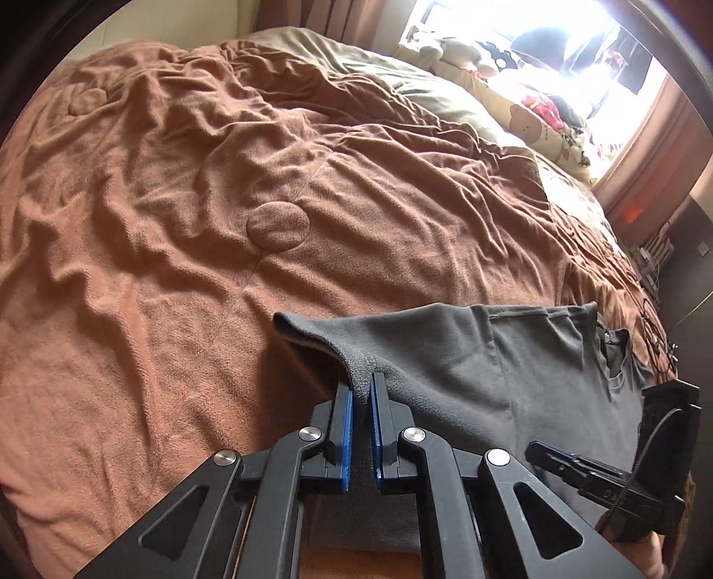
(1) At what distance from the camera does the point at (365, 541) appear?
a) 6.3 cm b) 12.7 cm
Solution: b
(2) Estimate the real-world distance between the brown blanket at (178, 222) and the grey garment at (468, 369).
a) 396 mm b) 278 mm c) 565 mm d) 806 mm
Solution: b
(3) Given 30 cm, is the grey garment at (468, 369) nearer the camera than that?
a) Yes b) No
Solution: a
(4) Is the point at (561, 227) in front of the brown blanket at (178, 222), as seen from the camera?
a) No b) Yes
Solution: a
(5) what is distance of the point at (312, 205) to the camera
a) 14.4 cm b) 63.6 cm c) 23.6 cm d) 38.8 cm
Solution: c
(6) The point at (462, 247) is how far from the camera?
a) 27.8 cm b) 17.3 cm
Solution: a
